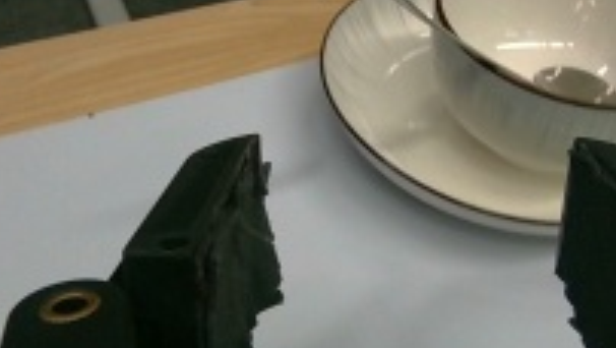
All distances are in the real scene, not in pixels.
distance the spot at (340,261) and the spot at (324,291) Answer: Just about 15 millimeters.
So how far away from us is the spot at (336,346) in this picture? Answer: The spot at (336,346) sits about 236 millimeters away.
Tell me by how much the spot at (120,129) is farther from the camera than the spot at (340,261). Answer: 48 millimeters behind.
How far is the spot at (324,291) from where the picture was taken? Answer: Depth: 252 millimeters.
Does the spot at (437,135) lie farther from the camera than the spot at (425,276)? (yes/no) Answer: yes
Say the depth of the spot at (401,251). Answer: The depth is 266 millimeters.
